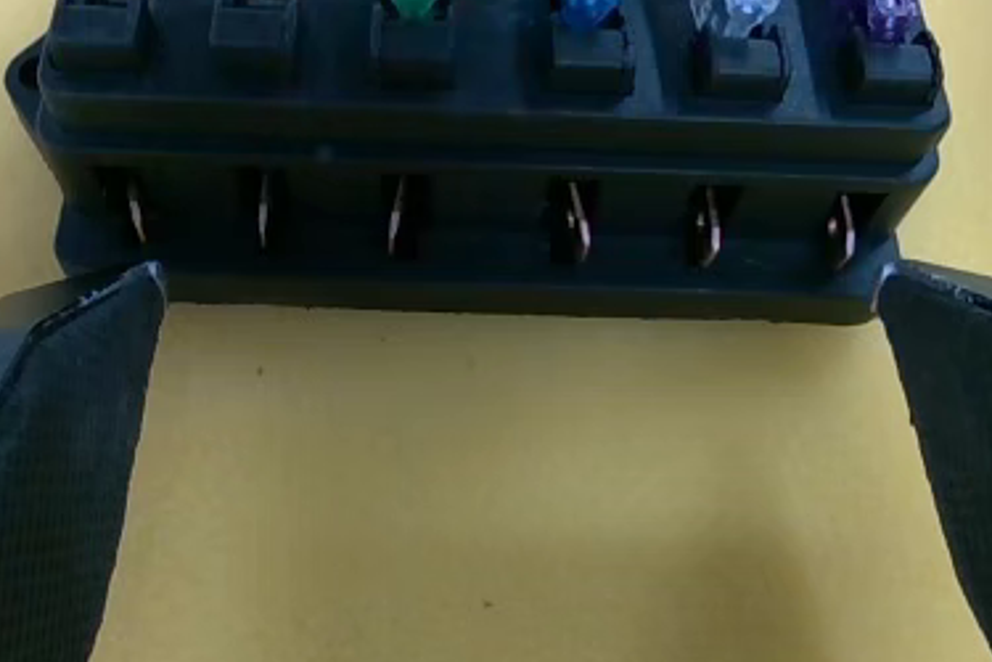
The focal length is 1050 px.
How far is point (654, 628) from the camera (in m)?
0.102
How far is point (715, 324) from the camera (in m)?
0.120
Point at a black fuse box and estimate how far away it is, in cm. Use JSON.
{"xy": [226, 96], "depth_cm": 9.8}
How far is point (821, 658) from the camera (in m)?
0.100
